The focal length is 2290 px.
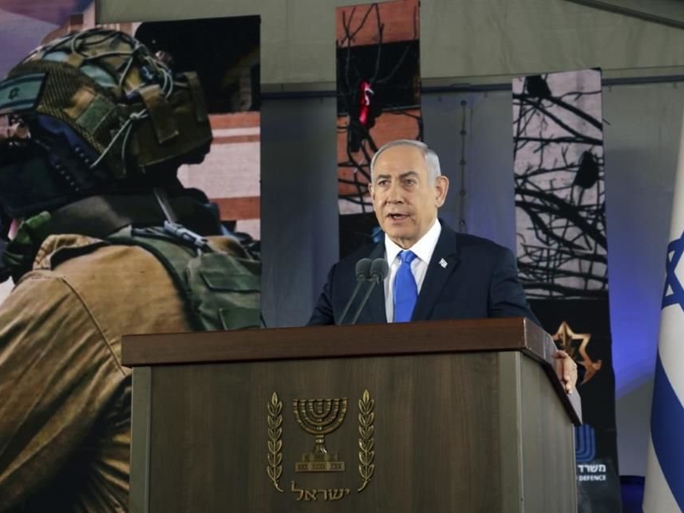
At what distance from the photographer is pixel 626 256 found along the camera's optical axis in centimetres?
932

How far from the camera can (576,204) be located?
920cm

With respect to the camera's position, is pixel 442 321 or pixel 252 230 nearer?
pixel 442 321

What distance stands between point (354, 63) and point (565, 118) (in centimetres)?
95

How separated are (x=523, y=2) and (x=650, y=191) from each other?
100 cm

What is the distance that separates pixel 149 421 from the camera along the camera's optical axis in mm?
3820

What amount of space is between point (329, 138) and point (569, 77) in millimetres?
1142

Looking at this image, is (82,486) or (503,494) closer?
(503,494)

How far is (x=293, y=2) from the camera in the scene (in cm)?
1011

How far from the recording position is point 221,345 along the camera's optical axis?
3770 millimetres

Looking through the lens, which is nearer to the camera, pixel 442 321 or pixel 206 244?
pixel 442 321

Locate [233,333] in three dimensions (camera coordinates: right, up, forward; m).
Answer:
(-0.18, -0.13, 3.76)

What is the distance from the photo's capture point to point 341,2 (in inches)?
391

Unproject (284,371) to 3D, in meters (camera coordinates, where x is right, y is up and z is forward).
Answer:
(-0.09, -0.19, 3.69)

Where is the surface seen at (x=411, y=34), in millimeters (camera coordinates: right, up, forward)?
(290, 921, 9522)

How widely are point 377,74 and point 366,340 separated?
235 inches

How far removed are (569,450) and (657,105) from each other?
4738 mm

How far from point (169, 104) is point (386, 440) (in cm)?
665

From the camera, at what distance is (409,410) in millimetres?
3541

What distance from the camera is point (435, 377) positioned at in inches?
139

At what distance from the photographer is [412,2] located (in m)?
9.55
